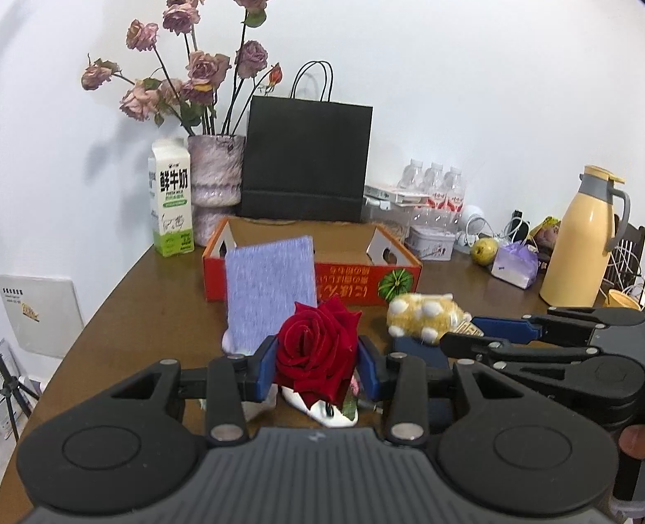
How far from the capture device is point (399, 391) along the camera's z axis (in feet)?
0.26

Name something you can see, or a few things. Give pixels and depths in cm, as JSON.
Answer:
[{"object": "open red cardboard box", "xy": [361, 277], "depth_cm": 44.7}, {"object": "yellow thermos", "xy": [580, 240], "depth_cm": 45.0}, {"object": "milk carton", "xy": [171, 199], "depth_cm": 53.3}, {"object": "black paper bag", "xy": [305, 157], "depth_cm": 59.9}, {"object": "purple cloth pouch", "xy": [270, 293], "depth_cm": 30.0}]

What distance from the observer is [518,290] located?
585mm

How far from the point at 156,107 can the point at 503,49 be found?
3.035 ft

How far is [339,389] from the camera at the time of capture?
0.13 metres

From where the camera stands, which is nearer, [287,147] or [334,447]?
[334,447]

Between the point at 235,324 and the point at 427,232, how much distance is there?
0.54m

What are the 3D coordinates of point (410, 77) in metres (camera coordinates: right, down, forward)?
(0.222, -0.465, 0.653)

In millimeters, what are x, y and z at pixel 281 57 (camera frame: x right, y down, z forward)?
(-93, -473, 597)

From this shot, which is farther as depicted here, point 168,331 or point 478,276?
point 478,276

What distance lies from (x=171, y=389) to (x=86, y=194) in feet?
2.73

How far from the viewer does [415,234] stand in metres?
0.70

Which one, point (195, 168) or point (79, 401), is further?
point (195, 168)

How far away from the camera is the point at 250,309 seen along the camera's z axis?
0.30 metres

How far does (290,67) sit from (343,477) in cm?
75.1

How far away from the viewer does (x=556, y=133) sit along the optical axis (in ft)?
2.48

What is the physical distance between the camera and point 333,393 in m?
0.13

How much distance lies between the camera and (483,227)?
0.77m
